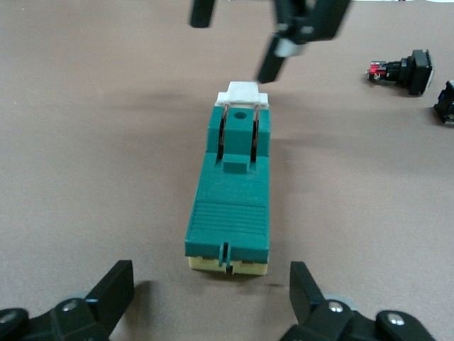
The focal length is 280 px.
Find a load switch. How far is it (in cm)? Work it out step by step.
Pixel: (231, 192)
Endpoints: (200, 175), (268, 179)
Size in pixels = sqrt((268 - 200)^2 + (179 - 175)^2) = 68 px
Actual size: about 4.2 cm
Depth = focal length * actual size / size in pixels = 280 * 4.2 / 68 = 17.3 cm
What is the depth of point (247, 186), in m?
0.164
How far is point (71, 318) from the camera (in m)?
0.101
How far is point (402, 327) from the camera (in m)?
0.092
